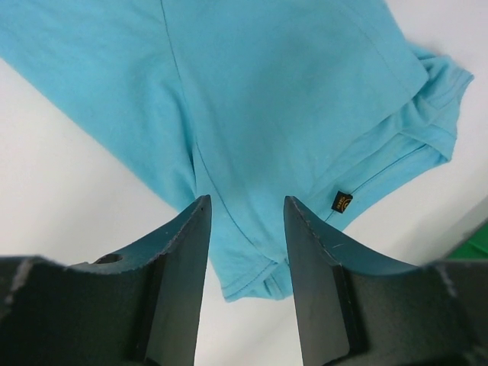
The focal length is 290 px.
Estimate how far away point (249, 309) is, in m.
0.263
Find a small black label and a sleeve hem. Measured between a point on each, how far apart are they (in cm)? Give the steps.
Small black label: at (342, 201), depth ≈ 23.8 cm
Sleeve hem: at (252, 283), depth ≈ 22.5 cm
Offset across the image ≈ 9.7 cm
Depth offset = 23.8 − 22.5 = 1.3 cm
Straight-line distance = √(offset across the image² + depth offset²) = √(9.7² + 1.3²) = 9.8 cm
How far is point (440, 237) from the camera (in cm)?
28.2
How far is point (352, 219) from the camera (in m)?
0.254
